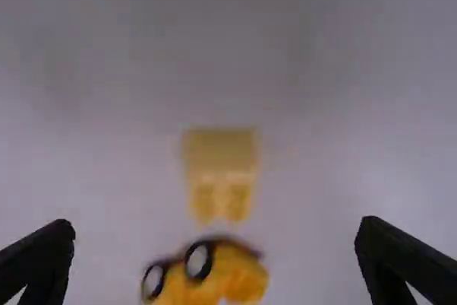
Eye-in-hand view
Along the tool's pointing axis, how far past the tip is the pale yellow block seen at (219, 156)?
The pale yellow block seen at (219, 156) lies ahead of the gripper tips, along the gripper axis, by 2.1 inches.

